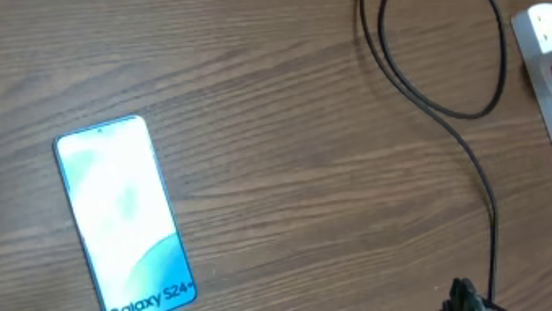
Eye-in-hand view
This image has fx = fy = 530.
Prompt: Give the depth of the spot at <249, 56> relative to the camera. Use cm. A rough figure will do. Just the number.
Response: 49

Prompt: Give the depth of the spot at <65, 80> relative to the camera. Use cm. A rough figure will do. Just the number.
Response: 41

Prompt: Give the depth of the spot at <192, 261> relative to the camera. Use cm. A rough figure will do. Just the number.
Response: 44

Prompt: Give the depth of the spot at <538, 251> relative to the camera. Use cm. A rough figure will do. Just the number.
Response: 62

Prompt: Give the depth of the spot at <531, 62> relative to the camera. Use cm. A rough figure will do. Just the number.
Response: 65

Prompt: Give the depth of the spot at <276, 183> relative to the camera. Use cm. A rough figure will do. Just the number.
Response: 48

